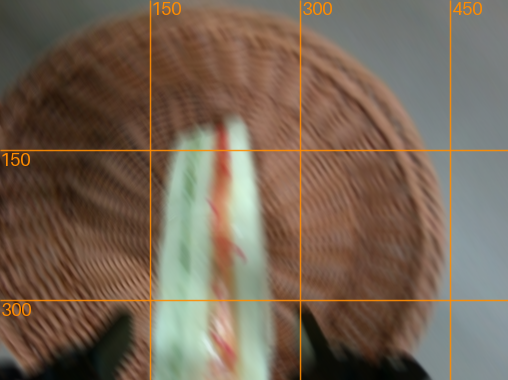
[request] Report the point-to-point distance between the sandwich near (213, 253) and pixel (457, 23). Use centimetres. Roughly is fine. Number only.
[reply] 22
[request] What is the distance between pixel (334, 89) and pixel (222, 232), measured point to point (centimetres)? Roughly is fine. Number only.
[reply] 10
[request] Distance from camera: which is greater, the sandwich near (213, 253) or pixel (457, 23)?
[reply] pixel (457, 23)
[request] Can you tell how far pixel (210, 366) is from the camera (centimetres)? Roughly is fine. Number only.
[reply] 12
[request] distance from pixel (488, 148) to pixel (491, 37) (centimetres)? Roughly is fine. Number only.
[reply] 8
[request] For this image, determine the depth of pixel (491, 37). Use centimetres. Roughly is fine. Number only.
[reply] 21
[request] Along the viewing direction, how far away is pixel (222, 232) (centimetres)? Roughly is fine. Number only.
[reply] 15
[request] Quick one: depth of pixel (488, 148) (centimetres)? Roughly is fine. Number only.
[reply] 23
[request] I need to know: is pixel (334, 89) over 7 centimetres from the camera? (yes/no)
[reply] yes
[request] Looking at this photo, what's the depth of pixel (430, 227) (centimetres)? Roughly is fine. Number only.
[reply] 18
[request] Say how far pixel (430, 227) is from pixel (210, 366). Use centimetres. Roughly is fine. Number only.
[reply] 14
